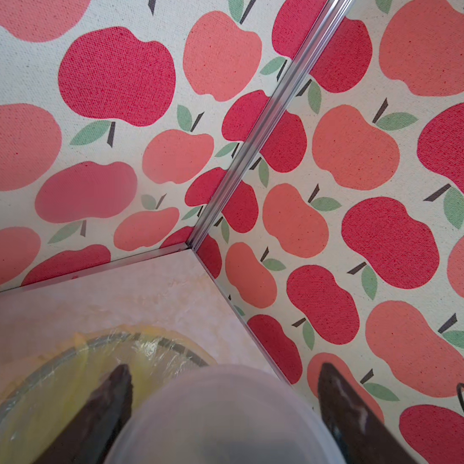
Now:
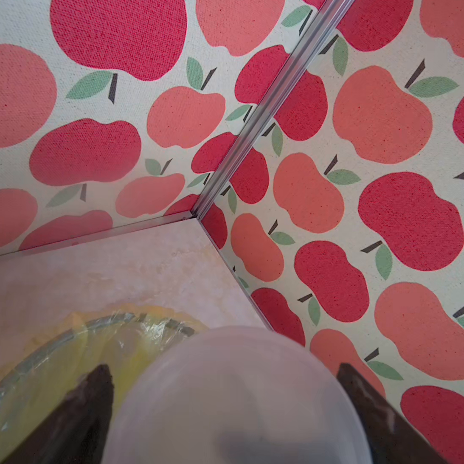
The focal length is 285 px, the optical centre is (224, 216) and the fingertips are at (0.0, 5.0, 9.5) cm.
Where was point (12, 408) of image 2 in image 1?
[21, 419]
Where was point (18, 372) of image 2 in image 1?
[28, 384]
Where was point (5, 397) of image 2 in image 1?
[16, 405]
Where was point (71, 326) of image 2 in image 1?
[74, 344]
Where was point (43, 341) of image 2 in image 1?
[49, 357]
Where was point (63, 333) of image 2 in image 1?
[67, 350]
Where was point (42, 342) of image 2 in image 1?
[48, 358]
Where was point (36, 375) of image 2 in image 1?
[43, 386]
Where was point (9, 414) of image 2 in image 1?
[18, 425]
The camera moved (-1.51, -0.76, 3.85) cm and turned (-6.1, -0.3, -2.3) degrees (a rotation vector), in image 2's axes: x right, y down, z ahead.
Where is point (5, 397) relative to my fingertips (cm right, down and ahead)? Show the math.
Same point in image 1: (16, 405)
Lens distortion: small
With the camera's turn undone = (16, 405) rotated by (6.1, 0.3, 2.3) degrees = (24, 356)
Parallax in y = 356 - 397 = -41 px
Pixels from centre = 356 - 216 = 140 px
Depth = (focal length * move down - pixels from centre * move ahead) / parallax = (285 * (-0.76) - 140 * 3.85) / (-41) = (-216.6 - 539) / (-41) = -755.6 / (-41) = 18.4 cm
Right of the camera ≈ -14.2 cm
Down from the camera ≈ 11.0 cm
Offset = (right, down, depth) - fingertips = (-14.2, 11.0, 18.4) - (0.0, 5.0, 9.5) = (-14.2, 6.0, 8.9) cm
Would closing now pinch that exact spot? no
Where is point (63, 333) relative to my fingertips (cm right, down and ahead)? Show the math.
Same point in image 1: (67, 350)
Lens distortion: small
With the camera's turn undone = (67, 350) rotated by (6.1, 0.3, 2.3) degrees = (71, 308)
Parallax in y = 308 - 333 = -25 px
Pixels from centre = 308 - 216 = 92 px
Depth = (focal length * move down - pixels from centre * move ahead) / parallax = (285 * (-0.76) - 92 * 3.85) / (-25) = (-216.6 - 354.2) / (-25) = -570.8 / (-25) = 22.8 cm
Right of the camera ≈ -12.9 cm
Down from the camera ≈ 8.8 cm
Offset = (right, down, depth) - fingertips = (-12.9, 8.8, 22.8) - (0.0, 5.0, 9.5) = (-12.9, 3.8, 13.3) cm
Would closing now pinch that exact spot? no
